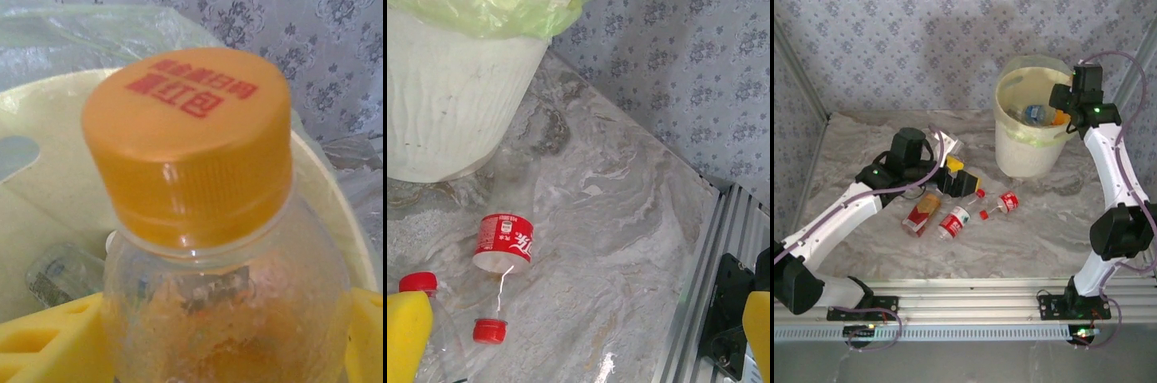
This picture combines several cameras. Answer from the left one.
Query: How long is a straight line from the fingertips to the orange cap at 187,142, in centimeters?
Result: 6.0 centimeters
